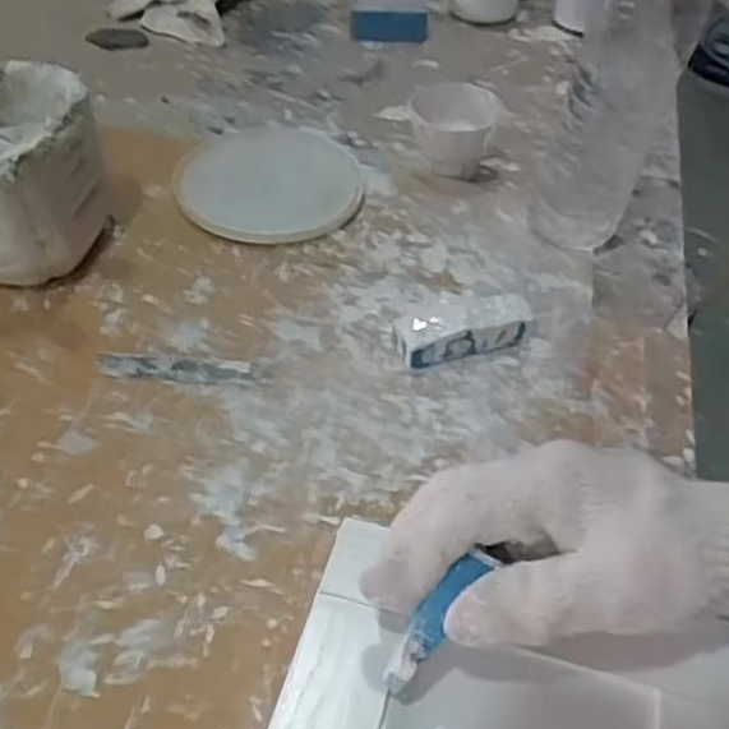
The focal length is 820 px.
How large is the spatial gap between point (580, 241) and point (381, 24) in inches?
12.87

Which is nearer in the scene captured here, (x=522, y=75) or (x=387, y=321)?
(x=387, y=321)

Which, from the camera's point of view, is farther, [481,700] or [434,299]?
[434,299]

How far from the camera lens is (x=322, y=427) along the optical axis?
416 millimetres

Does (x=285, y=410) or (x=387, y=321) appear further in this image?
(x=387, y=321)

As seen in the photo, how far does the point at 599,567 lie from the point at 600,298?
0.873ft

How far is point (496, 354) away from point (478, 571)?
0.189 metres

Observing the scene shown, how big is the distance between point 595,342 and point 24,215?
0.320 meters

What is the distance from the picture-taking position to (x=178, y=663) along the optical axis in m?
0.323

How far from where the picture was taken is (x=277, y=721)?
301 mm

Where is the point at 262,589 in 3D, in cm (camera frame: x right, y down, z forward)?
(-4.4, 9.6, 34.7)

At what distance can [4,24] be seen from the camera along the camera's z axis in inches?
29.20

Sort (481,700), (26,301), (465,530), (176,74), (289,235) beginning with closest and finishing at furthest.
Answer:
(465,530)
(481,700)
(26,301)
(289,235)
(176,74)

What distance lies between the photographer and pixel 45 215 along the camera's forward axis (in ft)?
1.473

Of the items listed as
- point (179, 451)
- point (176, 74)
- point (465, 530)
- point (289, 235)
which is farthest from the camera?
point (176, 74)

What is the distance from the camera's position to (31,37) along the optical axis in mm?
710

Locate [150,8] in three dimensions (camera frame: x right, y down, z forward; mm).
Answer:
(-193, -320, 751)

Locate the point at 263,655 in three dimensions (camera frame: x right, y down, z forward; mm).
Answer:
(-41, 118, 327)

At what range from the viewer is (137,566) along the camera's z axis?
35.2 cm

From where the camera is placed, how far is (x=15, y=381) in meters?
0.424

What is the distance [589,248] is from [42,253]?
0.329m

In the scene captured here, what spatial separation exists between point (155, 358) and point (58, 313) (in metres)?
0.069

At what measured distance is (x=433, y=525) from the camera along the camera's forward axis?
281mm
